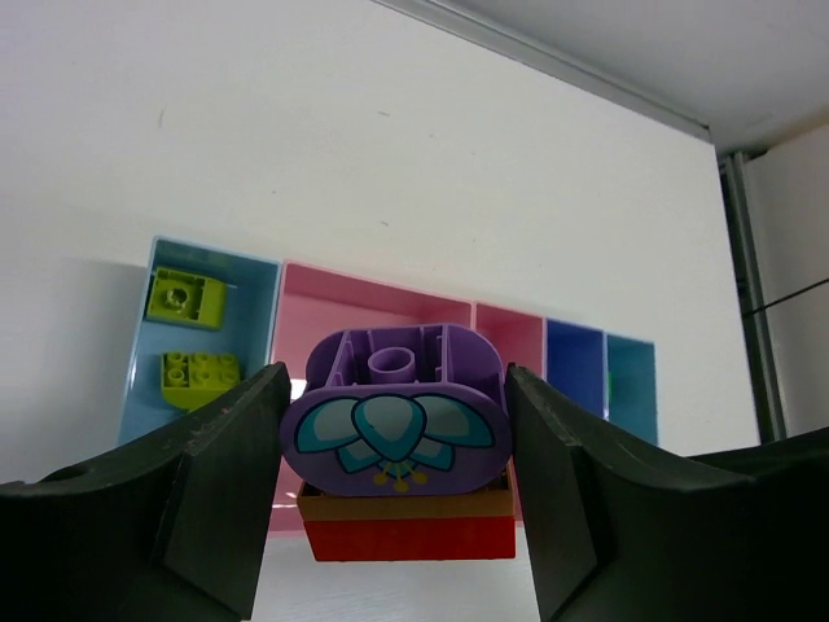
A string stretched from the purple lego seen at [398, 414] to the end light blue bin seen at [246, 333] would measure 25 cm.
